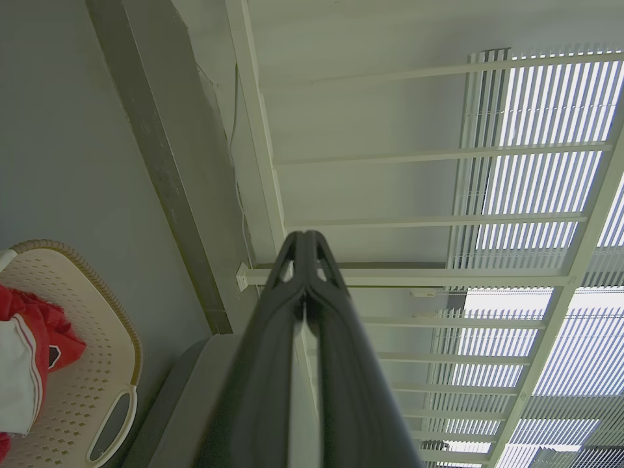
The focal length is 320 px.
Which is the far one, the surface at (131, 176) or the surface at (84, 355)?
the surface at (131, 176)
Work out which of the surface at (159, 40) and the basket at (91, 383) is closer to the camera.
the basket at (91, 383)
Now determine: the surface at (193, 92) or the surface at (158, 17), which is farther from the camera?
the surface at (193, 92)
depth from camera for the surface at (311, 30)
75.1 cm
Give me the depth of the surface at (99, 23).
52.9 cm
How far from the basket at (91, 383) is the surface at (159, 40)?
65.4 cm
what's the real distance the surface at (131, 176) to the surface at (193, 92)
27.8 cm
